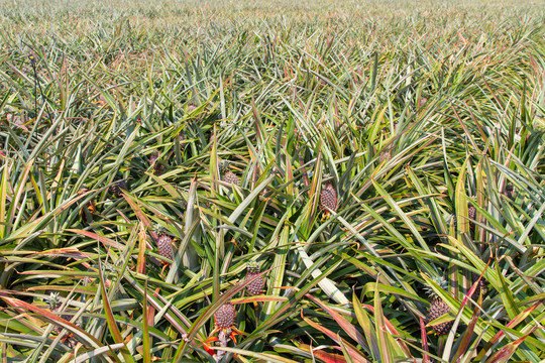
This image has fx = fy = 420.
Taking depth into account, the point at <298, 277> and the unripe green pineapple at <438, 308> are 51 cm apart.
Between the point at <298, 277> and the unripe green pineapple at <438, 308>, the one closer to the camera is the unripe green pineapple at <438, 308>.
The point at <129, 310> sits 151 cm from the camera.
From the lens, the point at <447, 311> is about 139 cm away.
